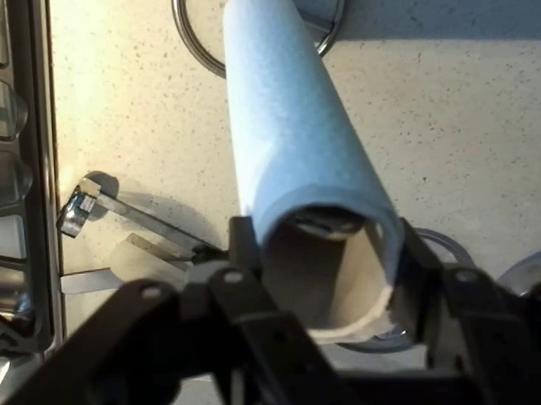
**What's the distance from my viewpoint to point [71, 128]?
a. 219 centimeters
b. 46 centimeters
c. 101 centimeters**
b

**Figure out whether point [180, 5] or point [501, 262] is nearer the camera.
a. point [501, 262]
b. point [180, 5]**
b

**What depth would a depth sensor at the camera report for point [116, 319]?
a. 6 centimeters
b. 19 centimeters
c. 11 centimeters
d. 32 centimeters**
c

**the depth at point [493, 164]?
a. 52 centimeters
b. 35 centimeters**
a

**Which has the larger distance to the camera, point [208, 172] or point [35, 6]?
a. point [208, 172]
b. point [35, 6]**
a

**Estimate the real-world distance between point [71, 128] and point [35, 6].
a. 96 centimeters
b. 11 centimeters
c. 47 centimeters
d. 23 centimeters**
b

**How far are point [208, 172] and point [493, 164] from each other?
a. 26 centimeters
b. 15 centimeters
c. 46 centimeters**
a

